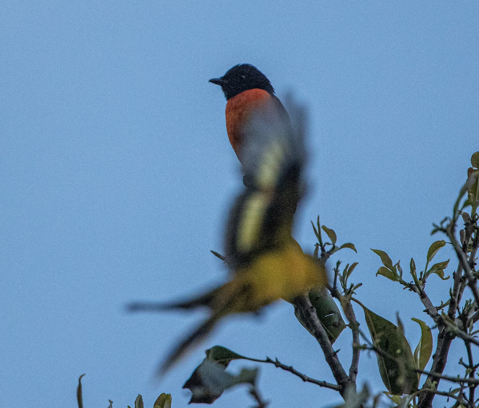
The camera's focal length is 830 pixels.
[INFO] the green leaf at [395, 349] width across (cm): 1.9
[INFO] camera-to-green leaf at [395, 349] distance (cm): 44.9
